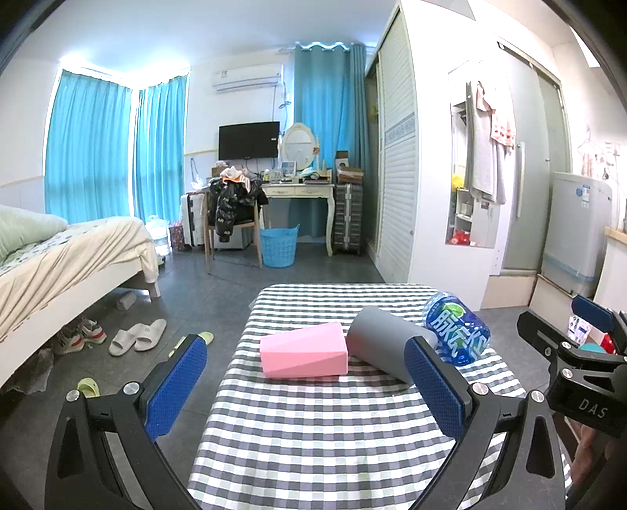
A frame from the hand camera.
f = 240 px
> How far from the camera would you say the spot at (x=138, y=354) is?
About 0.9 meters.
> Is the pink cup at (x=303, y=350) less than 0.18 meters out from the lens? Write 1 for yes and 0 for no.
0
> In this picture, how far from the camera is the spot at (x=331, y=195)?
About 2.2 meters.
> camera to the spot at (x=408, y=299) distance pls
About 0.5 meters.
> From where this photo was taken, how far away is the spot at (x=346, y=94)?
About 2.2 meters.
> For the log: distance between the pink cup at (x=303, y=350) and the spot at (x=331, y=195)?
About 2.1 meters.
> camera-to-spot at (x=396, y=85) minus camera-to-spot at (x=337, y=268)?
About -0.9 meters.
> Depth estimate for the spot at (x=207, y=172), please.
About 2.6 meters.
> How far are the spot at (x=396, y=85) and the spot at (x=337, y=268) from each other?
About 1.5 meters.
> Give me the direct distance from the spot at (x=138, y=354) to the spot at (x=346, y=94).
About 2.9 meters.
